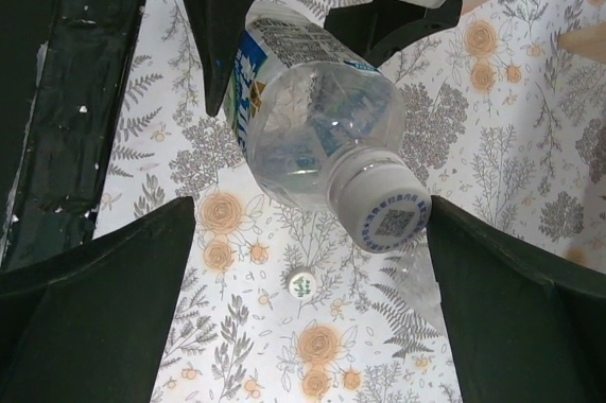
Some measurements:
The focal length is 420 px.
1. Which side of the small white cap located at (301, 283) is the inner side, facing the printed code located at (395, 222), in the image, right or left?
Right.
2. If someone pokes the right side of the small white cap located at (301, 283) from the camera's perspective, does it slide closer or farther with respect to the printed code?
Farther.
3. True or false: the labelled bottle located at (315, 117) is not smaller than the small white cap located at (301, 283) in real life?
True.
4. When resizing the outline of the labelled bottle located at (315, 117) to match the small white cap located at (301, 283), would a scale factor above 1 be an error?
Yes.
